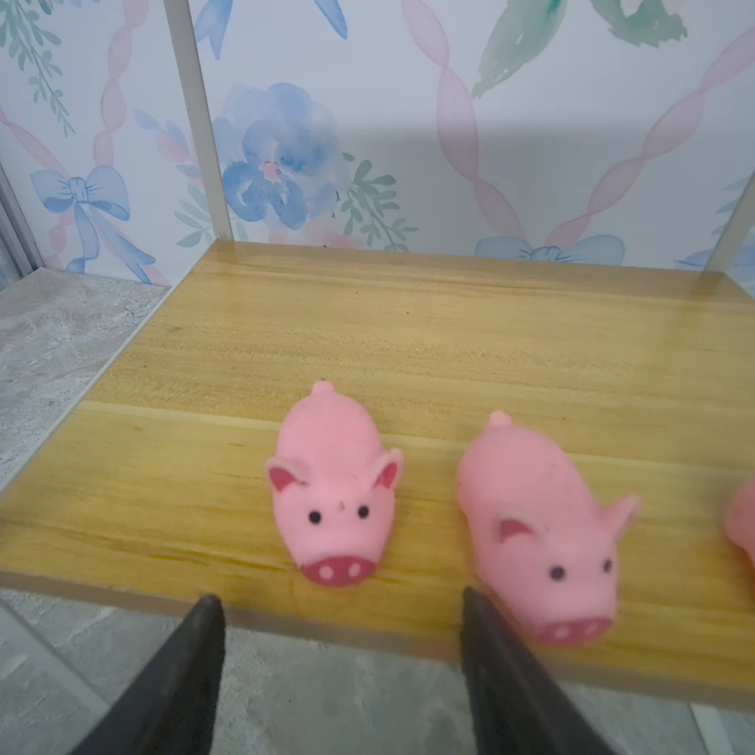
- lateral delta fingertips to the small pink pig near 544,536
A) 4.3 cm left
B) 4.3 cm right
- B
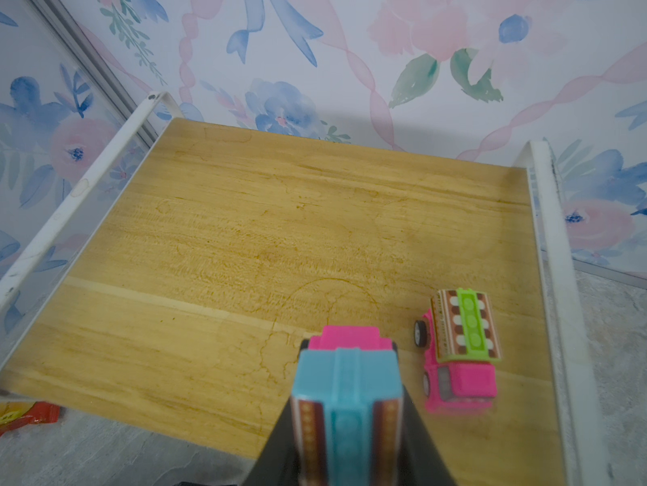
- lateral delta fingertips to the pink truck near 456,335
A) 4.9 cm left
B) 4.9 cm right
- B
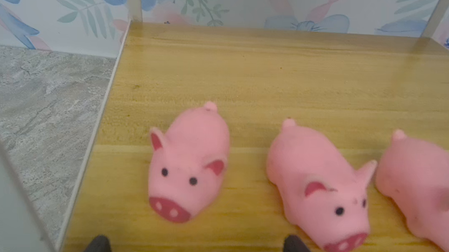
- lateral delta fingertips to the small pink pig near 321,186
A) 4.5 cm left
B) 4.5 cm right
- B
